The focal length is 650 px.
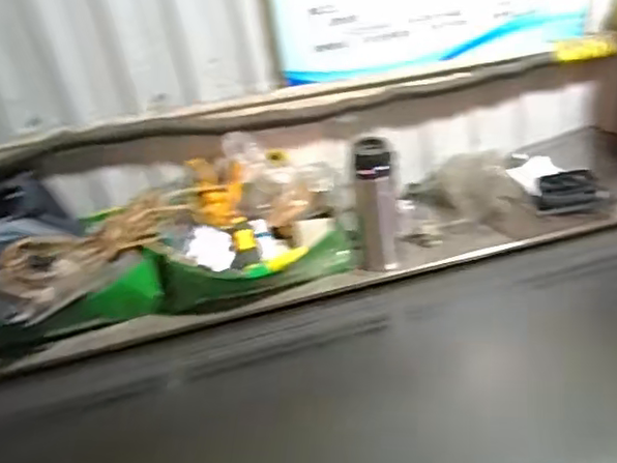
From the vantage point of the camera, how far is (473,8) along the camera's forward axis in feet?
3.663

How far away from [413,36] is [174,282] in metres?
0.590

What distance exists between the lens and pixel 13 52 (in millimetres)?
1067

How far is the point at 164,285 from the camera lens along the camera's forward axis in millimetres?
1140

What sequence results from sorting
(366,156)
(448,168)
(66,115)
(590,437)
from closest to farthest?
(366,156) → (66,115) → (448,168) → (590,437)

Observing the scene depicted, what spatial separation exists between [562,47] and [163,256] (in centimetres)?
80.3

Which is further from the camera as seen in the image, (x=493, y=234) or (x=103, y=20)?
(x=493, y=234)

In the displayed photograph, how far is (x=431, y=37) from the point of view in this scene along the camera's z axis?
3.735ft

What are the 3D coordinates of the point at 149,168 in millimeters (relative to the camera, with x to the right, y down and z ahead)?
(-285, -117, 1225)

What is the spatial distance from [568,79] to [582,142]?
0.451 ft

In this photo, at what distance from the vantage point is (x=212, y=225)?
3.865ft

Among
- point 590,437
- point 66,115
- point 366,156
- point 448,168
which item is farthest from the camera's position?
point 590,437

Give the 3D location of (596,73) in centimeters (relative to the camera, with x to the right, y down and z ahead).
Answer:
(55.2, -30.3, 119.3)

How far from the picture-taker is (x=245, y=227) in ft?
3.830

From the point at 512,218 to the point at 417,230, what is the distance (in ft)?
0.588

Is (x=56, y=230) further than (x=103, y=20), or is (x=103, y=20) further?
(x=56, y=230)

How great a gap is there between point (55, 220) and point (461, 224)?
0.738 m

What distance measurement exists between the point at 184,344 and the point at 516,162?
73.0cm

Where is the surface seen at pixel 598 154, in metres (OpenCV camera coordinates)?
(0.582, -0.154, 1.256)

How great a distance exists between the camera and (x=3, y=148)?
1.174m

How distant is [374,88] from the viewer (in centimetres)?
117.0

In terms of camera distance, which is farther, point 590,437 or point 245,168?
point 590,437

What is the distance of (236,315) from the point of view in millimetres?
1216
